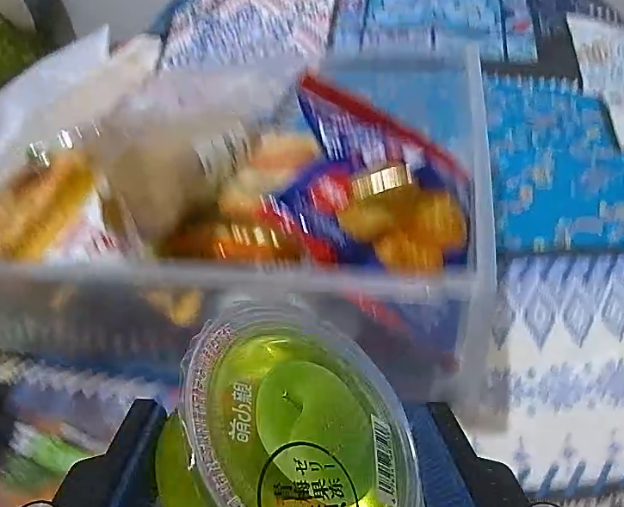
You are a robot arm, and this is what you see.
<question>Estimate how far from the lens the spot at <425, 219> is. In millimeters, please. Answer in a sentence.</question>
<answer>The depth is 174 millimeters.</answer>
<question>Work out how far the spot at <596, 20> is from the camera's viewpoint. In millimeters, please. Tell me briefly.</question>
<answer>Approximately 455 millimeters.</answer>
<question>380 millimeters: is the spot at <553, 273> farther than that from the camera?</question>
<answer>no</answer>
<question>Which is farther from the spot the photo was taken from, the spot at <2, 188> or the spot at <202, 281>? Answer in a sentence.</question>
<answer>My answer is the spot at <2, 188>.</answer>
